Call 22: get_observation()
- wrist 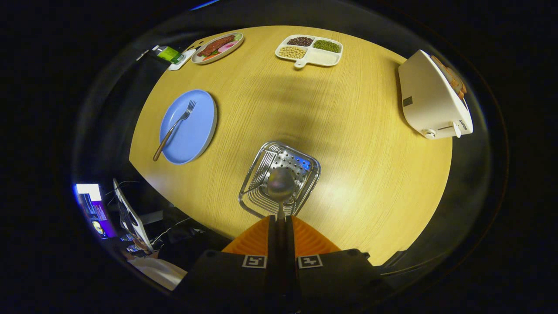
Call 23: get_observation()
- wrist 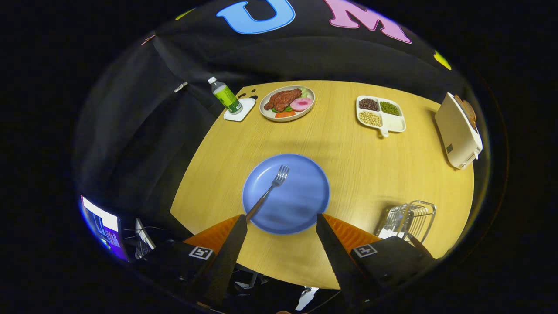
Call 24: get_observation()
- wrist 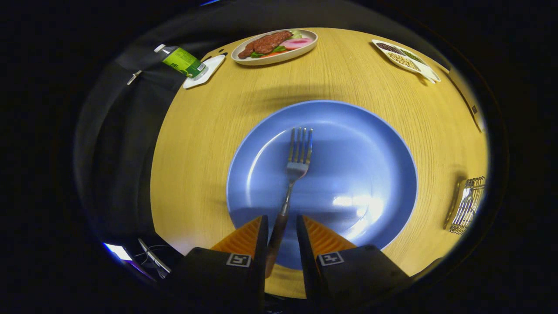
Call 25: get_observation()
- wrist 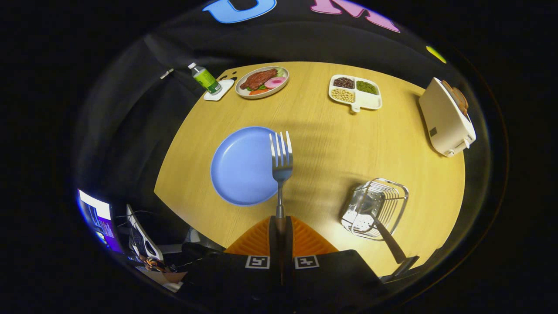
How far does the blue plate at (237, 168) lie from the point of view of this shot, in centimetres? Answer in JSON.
{"result_cm": 34.2}
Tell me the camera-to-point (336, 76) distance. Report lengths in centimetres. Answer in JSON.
{"result_cm": 37.7}
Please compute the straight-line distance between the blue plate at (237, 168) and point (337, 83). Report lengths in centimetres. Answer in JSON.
{"result_cm": 41.6}
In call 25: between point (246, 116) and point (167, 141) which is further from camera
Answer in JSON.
{"result": "point (167, 141)"}
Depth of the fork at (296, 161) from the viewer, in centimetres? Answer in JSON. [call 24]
{"result_cm": 15.9}
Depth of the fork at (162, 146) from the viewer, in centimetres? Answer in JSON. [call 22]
{"result_cm": 27.4}
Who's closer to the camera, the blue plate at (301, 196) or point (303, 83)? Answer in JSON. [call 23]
{"result": "blue plate at (301, 196)"}
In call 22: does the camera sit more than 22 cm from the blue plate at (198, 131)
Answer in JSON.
{"result": true}
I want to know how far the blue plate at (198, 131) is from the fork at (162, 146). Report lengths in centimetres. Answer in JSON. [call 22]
{"result_cm": 12.6}
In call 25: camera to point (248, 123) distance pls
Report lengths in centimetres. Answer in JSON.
{"result_cm": 39.9}
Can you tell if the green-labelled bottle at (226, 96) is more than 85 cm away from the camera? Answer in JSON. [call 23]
{"result": false}
